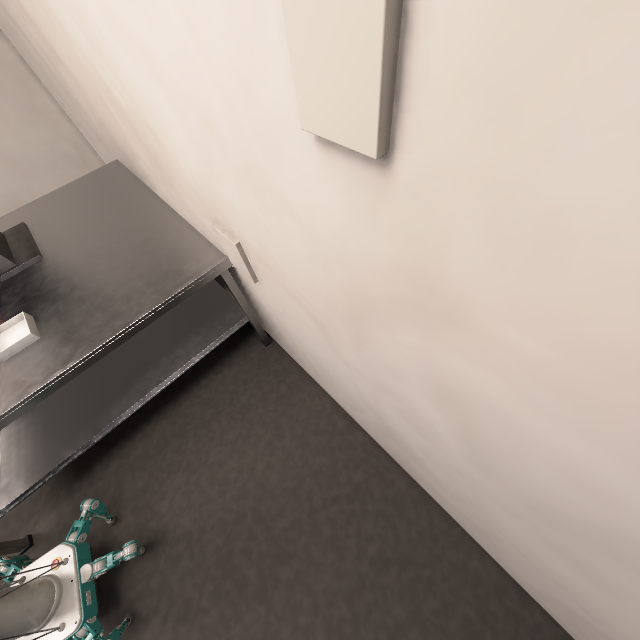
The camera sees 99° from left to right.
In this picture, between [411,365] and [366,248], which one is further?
[411,365]

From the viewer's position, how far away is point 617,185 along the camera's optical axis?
0.589 ft

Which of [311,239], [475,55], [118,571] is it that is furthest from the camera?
[118,571]

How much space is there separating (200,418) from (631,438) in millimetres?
1936

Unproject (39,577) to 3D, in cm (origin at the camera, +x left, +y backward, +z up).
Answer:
(122.5, -119.9, -112.4)

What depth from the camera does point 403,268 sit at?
1.298 feet

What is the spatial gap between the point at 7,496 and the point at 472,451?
2.04 meters

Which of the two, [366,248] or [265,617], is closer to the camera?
[366,248]

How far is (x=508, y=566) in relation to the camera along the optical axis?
1.16 m

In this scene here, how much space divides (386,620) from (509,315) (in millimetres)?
1625

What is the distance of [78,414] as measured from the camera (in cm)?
149.1

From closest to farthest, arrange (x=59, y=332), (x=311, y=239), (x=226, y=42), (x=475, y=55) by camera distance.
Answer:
(x=475, y=55) → (x=226, y=42) → (x=311, y=239) → (x=59, y=332)

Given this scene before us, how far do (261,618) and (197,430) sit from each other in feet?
3.20

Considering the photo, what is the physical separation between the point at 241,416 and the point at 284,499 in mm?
545

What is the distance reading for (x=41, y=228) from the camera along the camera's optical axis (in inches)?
63.59

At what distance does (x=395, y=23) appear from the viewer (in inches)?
8.10

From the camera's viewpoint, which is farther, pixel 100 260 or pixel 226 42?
pixel 100 260

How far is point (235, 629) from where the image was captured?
126.4cm

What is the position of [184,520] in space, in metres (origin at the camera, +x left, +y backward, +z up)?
(0.744, -1.509, -1.101)

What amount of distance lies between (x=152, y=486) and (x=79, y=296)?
114.7 cm

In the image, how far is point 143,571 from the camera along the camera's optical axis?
141.4 cm

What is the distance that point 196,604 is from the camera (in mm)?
1324

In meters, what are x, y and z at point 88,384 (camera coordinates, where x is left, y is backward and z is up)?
(1.332, -1.580, -0.371)
